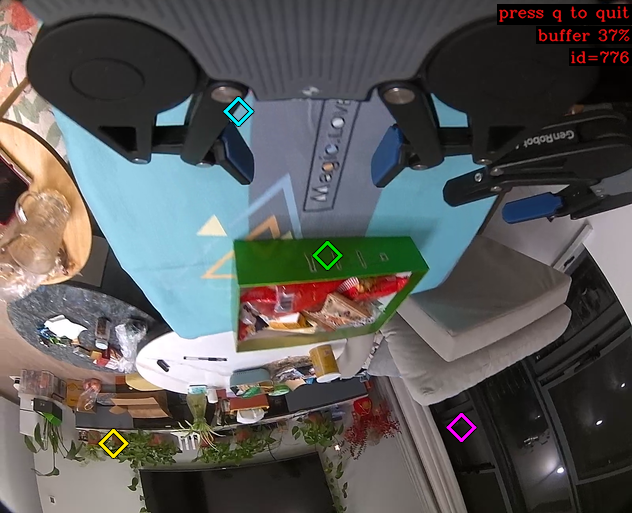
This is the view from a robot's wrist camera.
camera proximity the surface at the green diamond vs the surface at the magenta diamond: The surface at the green diamond.
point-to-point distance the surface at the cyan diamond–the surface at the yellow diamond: 280 centimeters.
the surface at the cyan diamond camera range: 24 centimeters.
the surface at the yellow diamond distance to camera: 165 centimeters.
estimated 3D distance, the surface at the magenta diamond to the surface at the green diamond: 227 centimeters.
